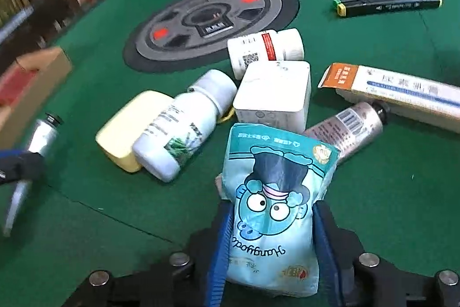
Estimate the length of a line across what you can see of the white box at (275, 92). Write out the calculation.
True span: about 4.8 cm
Edges: (239, 86), (310, 98)
Span in pixels = sqrt((310 - 239)^2 + (98 - 86)^2) = 72 px
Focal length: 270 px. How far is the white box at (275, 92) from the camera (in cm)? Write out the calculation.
Distance from the camera = focal length * true span / span in pixels = 270 * 4.8 / 72 = 18.0 cm
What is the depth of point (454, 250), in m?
0.11
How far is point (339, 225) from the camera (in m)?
0.14
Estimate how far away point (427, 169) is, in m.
0.15
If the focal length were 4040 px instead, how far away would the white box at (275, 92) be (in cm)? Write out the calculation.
Distance from the camera = focal length * true span / span in pixels = 4040 * 4.8 / 72 = 269.3 cm
